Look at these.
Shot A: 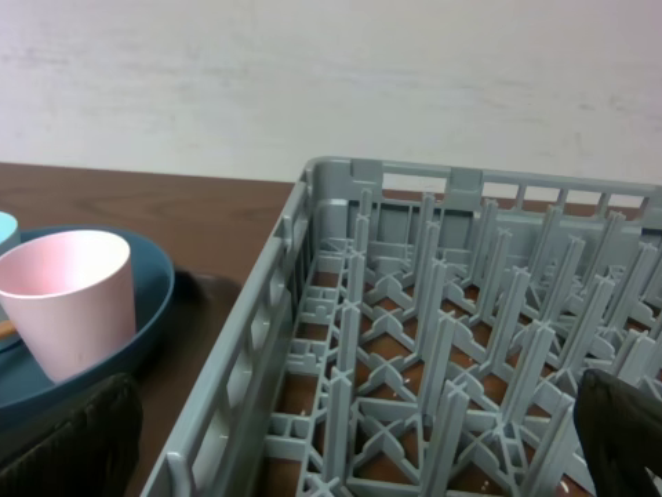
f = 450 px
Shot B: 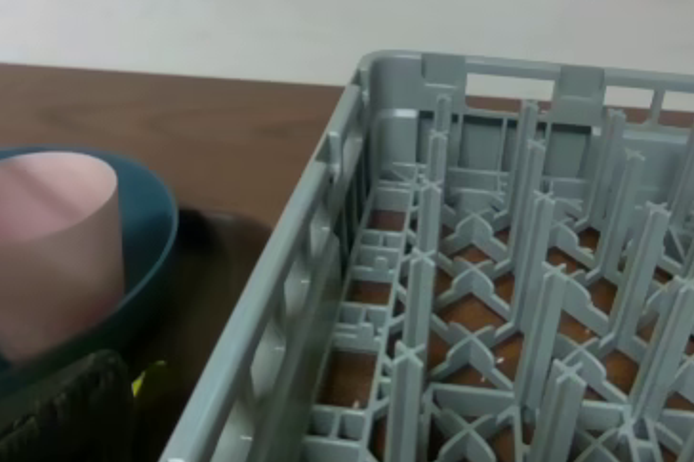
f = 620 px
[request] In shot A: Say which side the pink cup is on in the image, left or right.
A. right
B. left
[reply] B.
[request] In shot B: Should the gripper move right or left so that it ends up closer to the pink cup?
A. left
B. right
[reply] A.
